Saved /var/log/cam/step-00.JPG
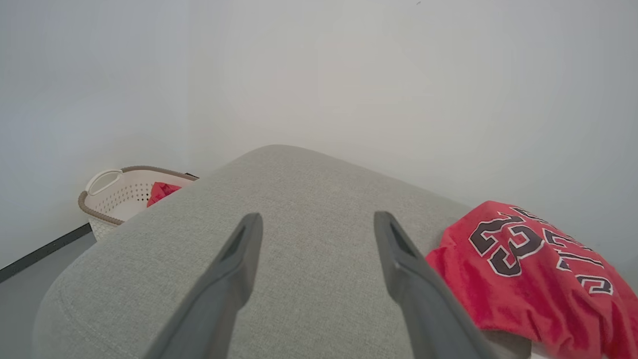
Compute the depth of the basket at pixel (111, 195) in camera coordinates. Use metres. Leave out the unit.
0.754

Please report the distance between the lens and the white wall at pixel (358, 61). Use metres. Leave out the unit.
0.712

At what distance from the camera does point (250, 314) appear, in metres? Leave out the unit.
0.262

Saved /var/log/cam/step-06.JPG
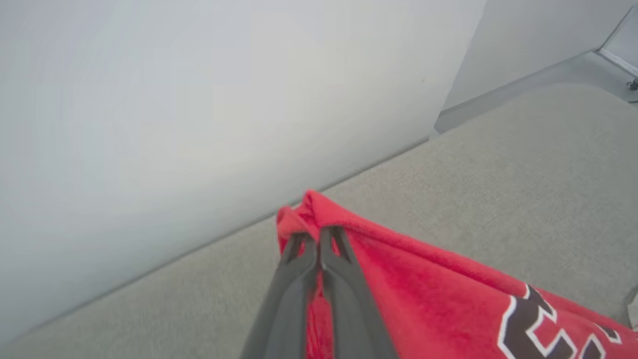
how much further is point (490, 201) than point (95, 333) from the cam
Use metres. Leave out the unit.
0.071

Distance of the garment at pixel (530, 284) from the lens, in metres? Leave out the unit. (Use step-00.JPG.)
0.270

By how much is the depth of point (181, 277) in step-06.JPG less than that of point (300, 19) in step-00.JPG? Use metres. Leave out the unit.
0.448

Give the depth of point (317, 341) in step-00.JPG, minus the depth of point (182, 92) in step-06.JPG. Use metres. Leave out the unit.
-0.054

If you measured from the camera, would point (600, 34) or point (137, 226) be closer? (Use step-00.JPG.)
point (137, 226)

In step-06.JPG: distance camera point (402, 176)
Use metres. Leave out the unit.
0.345

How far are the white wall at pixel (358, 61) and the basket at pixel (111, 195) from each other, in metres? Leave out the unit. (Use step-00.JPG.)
0.742

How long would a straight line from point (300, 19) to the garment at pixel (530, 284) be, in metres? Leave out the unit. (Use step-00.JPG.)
0.727

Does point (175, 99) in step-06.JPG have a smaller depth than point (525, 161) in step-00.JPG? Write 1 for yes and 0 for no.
1

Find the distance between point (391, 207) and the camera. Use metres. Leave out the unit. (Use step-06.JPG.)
0.312

